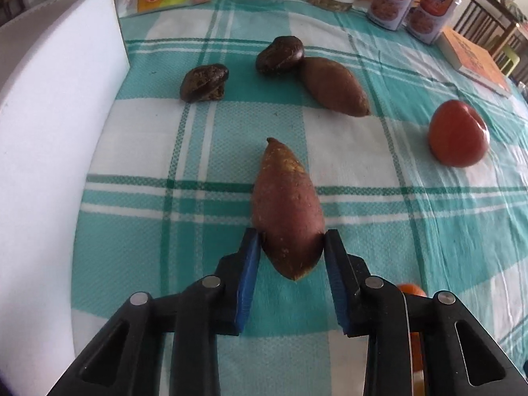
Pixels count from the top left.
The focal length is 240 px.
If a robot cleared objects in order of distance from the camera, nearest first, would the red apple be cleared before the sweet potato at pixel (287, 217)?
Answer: No.
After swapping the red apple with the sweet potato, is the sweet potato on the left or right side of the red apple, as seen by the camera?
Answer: Right.
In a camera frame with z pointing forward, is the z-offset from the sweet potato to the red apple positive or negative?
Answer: Positive.
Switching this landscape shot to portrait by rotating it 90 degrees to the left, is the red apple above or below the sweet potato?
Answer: Above.
